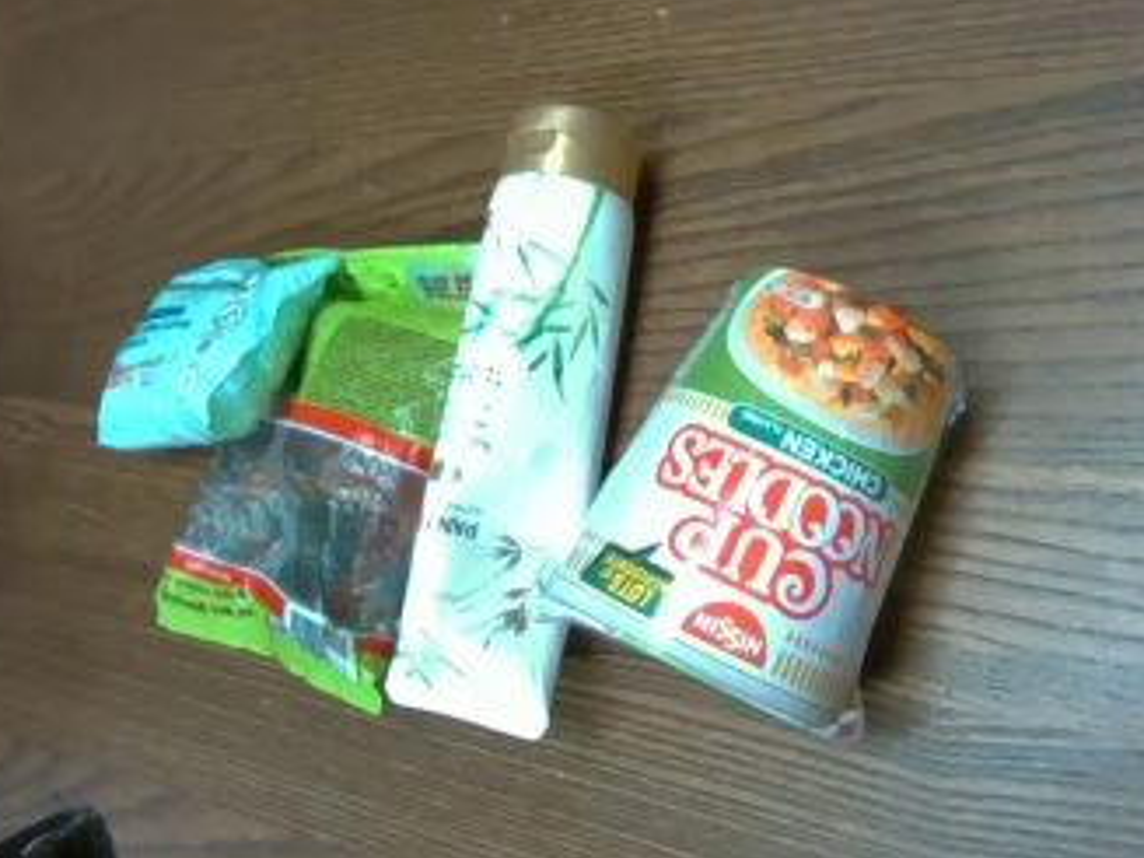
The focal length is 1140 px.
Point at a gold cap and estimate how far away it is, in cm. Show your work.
Location: (572, 141)
Edge pixels: (514, 131), (640, 161)
Size in pixels = √((640 - 514)² + (161 - 131)²) = 130 px
True size ≈ 4.4 cm
Depth = focal length · true size / size in pixels = 1140 · 4.4 / 130 = 38.6 cm
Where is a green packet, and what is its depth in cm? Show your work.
Location: (292, 562)
Edge pixels: (268, 654), (353, 253)
Size in pixels = √((353 - 268)² + (654 - 253)²) = 410 px
True size ≈ 15.8 cm
Depth = focal length · true size / size in pixels = 1140 · 15.8 / 410 = 43.9 cm
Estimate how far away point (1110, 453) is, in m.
0.322
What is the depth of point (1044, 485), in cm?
32.9
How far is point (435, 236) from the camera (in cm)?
46.1
